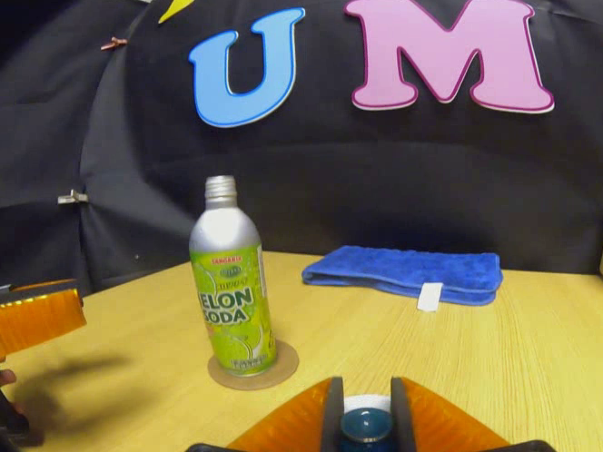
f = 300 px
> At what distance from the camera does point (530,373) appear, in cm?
That's 17.6 centimetres.
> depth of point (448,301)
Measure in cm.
37.9 centimetres, roughly.
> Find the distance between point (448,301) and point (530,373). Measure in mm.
Just about 205 millimetres.
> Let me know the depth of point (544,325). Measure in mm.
Depth: 254 millimetres.
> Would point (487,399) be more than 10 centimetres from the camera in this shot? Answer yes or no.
yes
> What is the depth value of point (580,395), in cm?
That's 11.7 centimetres.
